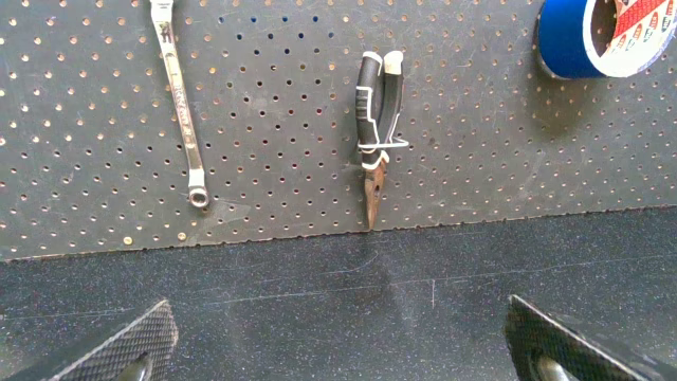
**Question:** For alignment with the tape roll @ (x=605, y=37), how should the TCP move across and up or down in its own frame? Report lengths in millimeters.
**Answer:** The sideways and vertical offset from the gripper's axis to the tape roll @ (x=605, y=37) is 243 millimeters right and 60 millimeters up.

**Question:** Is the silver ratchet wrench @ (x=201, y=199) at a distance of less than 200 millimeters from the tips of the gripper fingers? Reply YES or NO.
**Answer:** NO

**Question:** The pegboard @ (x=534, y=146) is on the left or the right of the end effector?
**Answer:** It's right for the pegboard @ (x=534, y=146).

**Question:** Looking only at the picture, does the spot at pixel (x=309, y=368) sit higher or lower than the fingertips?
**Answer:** In the picture, the spot at pixel (x=309, y=368) appears lower than the fingertips.

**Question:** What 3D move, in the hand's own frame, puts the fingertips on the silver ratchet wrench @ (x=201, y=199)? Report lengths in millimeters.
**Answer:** Shift 140 millimeters left, 80 millimeters down and 212 millimeters forward.

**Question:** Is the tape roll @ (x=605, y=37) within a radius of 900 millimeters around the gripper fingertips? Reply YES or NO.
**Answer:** YES

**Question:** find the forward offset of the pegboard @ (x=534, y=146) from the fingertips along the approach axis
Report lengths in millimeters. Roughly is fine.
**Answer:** Around 286 millimeters forward.

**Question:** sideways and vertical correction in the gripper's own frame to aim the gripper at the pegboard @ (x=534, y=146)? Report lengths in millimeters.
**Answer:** The sideways and vertical offset from the gripper's axis to the pegboard @ (x=534, y=146) is 196 millimeters right and 45 millimeters down.

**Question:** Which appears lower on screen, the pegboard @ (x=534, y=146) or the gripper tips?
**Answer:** In the picture, the gripper tips appear lower than the pegboard @ (x=534, y=146).

